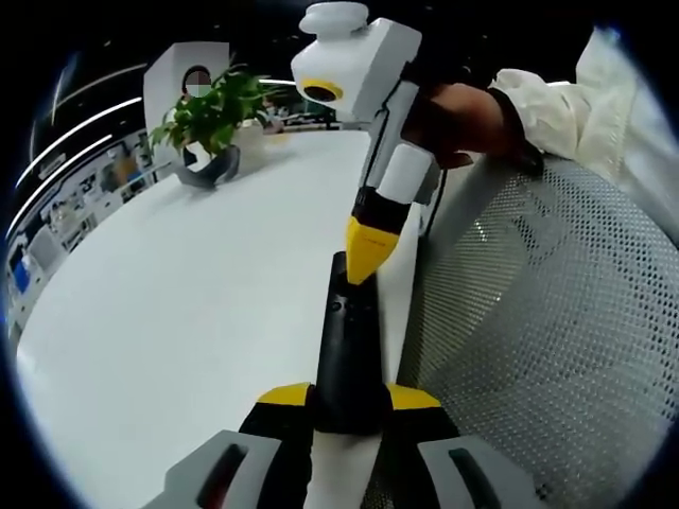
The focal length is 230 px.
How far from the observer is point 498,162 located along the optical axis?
149 mm

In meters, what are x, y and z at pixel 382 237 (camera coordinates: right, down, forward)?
(0.019, -0.021, 0.135)

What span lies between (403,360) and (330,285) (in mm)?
76

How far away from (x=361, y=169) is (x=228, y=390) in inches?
18.32

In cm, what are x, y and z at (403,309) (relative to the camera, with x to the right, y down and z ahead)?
(4.1, 3.0, 16.9)

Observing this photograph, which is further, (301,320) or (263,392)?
(301,320)

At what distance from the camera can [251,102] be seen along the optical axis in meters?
0.416

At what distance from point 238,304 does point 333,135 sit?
1.079 m

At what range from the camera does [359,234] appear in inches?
5.37

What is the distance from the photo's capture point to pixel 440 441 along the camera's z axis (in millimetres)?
52

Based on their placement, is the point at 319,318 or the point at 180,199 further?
the point at 180,199

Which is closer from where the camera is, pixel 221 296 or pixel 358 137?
pixel 221 296

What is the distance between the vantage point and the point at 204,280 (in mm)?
197

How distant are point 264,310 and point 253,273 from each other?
5.2 cm

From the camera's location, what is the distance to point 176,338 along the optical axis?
14.2 centimetres

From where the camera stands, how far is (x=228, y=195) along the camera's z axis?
379 millimetres

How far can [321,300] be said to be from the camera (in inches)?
6.99

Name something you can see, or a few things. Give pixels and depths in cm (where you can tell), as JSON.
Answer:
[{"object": "potted green plant", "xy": [212, 111], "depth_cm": 36.2}, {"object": "grey mesh chair", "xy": [541, 329]}, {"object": "black remote control", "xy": [346, 350], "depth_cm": 12.6}]
